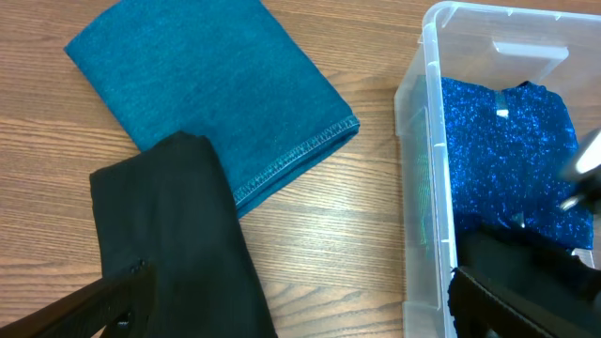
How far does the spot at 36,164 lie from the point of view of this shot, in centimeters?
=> 35.9 centimeters
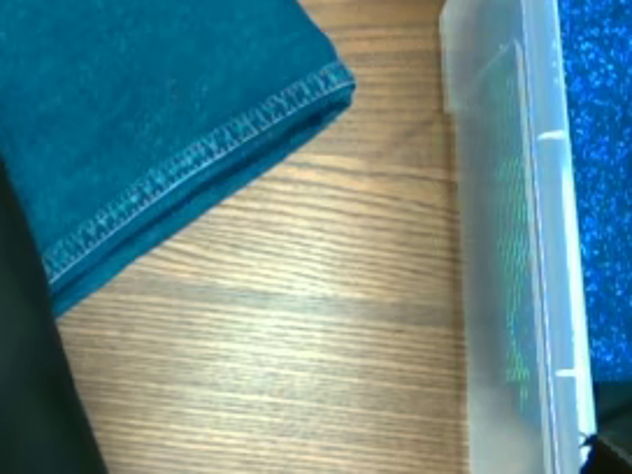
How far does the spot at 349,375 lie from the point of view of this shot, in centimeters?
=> 37.5 centimeters
